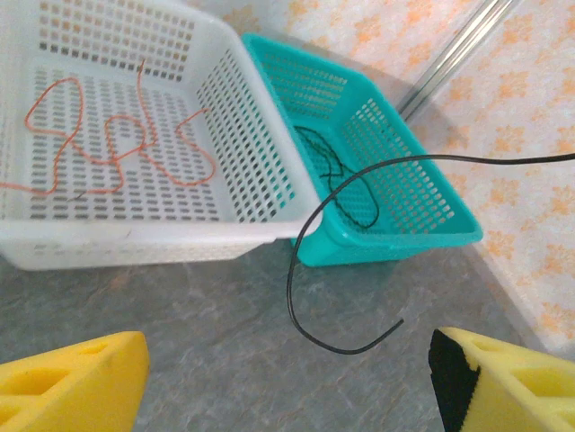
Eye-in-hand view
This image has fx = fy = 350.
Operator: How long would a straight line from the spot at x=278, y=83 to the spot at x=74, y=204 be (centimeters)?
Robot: About 35.3 cm.
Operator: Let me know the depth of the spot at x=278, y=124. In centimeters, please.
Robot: About 36.7 cm.
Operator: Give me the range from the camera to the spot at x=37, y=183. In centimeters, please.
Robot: About 30.8 cm.
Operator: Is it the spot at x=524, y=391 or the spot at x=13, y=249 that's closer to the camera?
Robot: The spot at x=524, y=391.
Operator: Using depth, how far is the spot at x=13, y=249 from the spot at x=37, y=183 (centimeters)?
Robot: About 11.1 cm.
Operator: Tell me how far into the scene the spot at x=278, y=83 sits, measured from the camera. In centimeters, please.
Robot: About 54.5 cm.
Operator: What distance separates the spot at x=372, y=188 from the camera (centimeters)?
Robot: About 57.2 cm.
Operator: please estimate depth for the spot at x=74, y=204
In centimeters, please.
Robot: About 31.1 cm.
